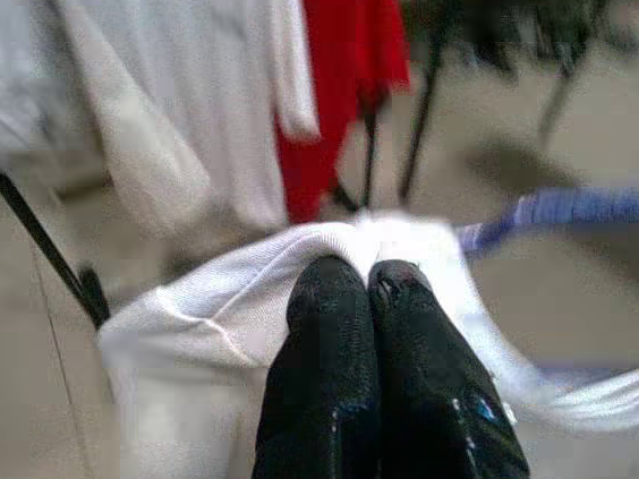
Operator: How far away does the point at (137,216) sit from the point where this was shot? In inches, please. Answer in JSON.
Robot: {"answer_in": 25.2}
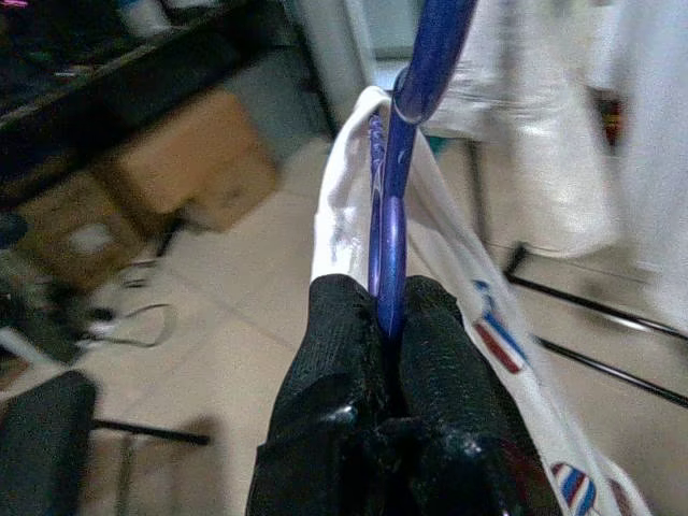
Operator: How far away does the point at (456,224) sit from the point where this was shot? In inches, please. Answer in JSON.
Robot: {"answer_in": 6.7}
